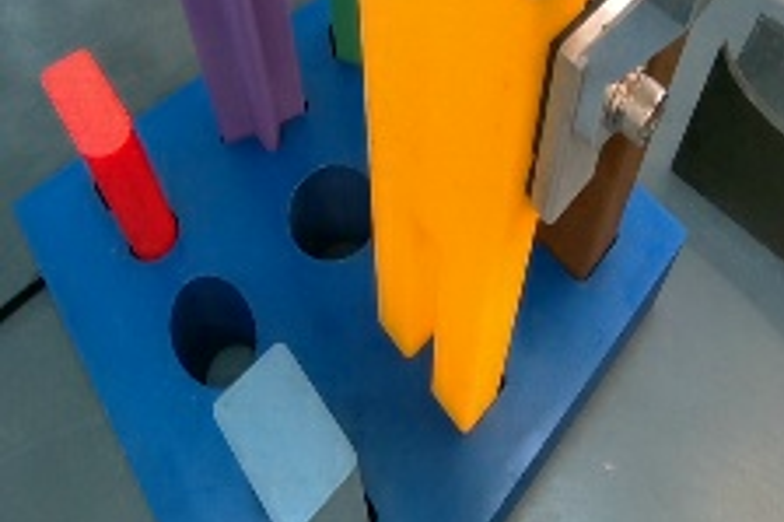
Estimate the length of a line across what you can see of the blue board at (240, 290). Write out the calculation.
True size ≈ 24.1 cm
Edge pixels: (64, 170), (524, 483)
Size in the image = √((524 − 64)² + (483 − 170)²) = 556 px
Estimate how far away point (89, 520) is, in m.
0.241
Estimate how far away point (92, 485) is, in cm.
24.7
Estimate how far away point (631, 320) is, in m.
0.249
